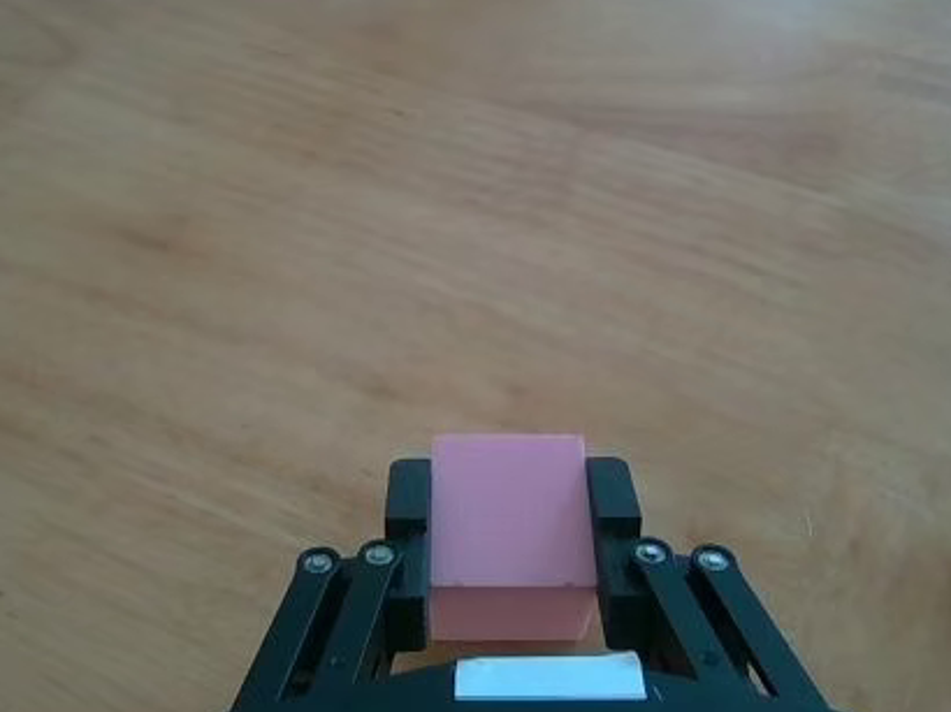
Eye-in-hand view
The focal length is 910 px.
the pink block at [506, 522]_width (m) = 0.029
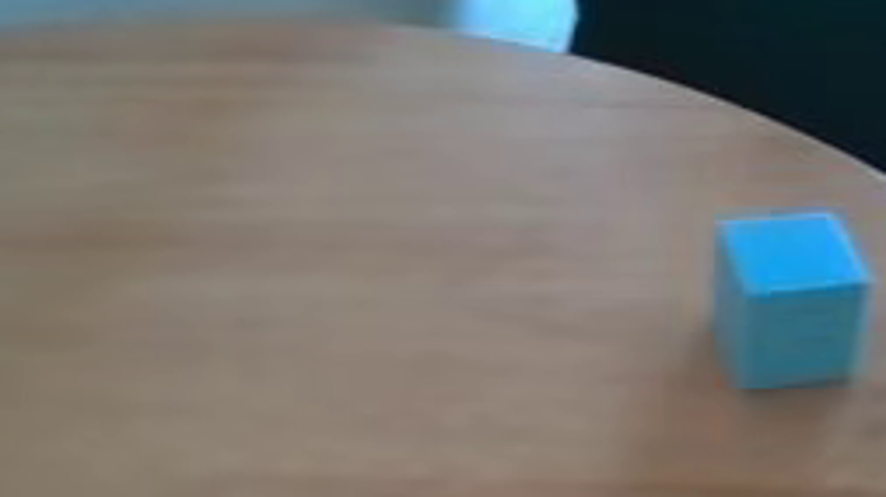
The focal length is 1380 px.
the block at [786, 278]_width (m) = 0.036
